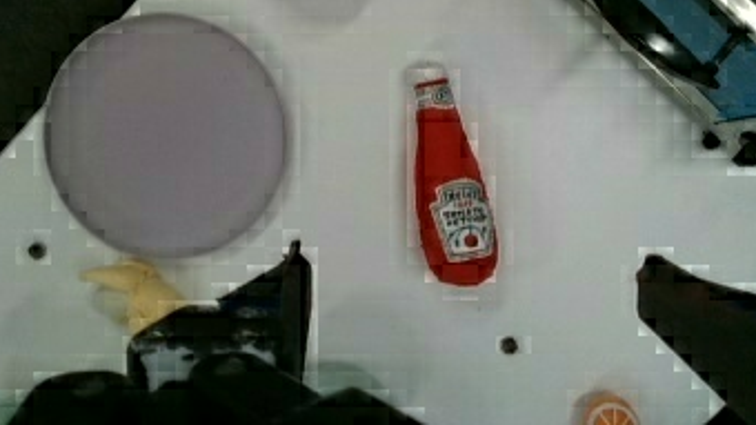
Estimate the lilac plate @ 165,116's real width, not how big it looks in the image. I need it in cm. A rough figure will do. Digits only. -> 22
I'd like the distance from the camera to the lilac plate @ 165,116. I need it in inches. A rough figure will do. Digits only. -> 25
